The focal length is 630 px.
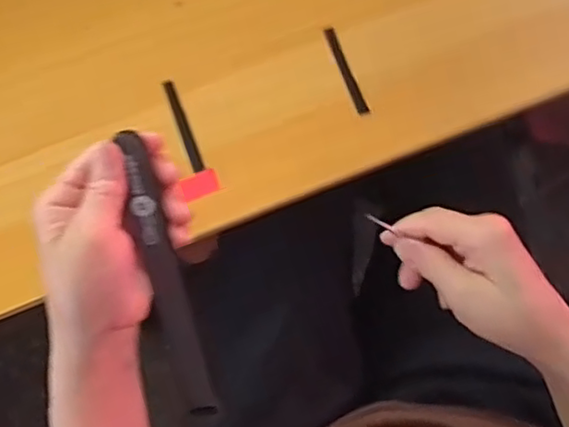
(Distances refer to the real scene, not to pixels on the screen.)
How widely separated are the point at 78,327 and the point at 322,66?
12.50 inches

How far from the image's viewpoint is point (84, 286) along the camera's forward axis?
359 mm

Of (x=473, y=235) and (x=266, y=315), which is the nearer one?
(x=473, y=235)

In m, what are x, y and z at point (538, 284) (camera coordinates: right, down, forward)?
(0.160, 0.045, 0.396)

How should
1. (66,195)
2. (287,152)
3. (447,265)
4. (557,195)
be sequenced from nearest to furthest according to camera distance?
(66,195)
(447,265)
(287,152)
(557,195)

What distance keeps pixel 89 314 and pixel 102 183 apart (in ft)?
0.250

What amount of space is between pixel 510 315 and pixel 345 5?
32.2 centimetres

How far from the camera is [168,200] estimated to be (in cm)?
38.4

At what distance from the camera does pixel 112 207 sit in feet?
1.197

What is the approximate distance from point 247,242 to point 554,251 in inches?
26.82

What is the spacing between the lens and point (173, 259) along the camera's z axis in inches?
15.53

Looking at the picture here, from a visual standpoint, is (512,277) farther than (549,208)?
No

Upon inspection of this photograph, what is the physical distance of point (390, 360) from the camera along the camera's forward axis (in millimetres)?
571

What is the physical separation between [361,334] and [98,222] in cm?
30.1

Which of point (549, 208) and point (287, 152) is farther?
point (549, 208)

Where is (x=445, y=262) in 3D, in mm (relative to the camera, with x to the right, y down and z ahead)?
(105, 32, 412)

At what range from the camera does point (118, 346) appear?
0.381 meters

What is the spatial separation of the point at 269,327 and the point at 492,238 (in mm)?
230

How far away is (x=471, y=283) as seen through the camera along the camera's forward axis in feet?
1.304

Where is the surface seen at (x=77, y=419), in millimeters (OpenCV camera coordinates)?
(-124, 123, 379)

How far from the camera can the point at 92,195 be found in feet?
1.183

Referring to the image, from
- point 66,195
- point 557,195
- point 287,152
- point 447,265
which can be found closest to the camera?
point 66,195

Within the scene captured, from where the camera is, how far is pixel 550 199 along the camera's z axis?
1.031m
